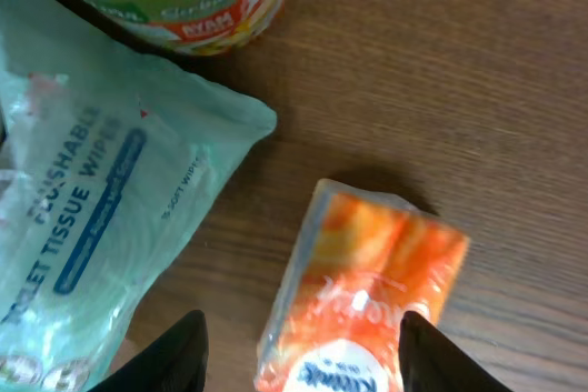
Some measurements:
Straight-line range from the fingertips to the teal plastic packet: 6.9 centimeters.
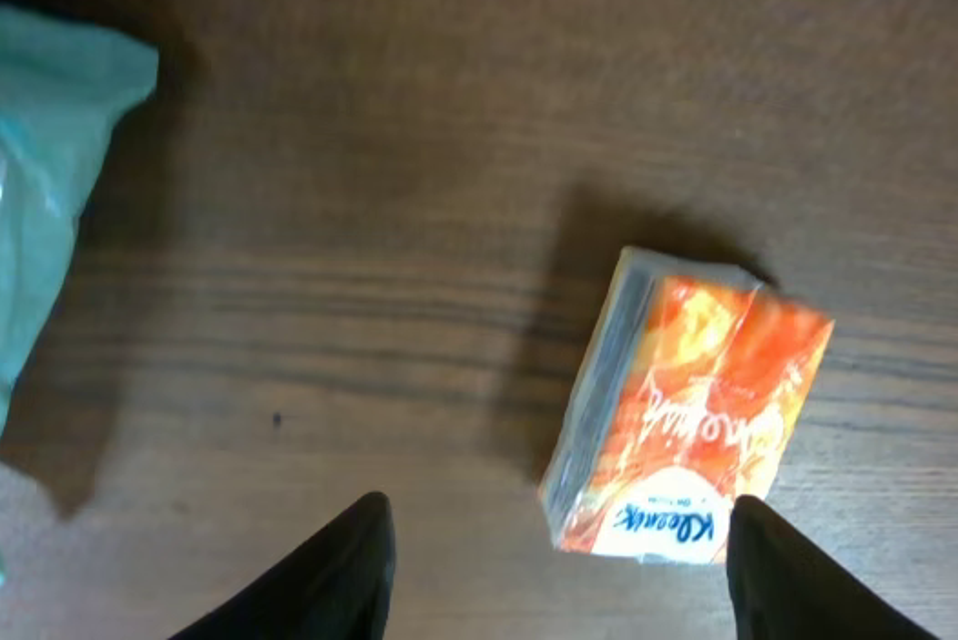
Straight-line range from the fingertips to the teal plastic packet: 12.2 centimeters.
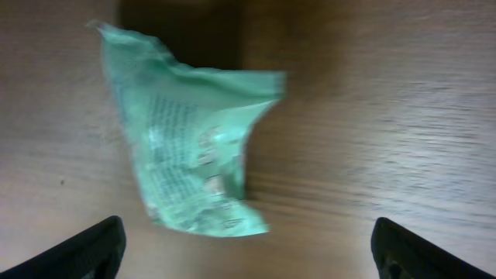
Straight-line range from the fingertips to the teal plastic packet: 5.1 centimeters.
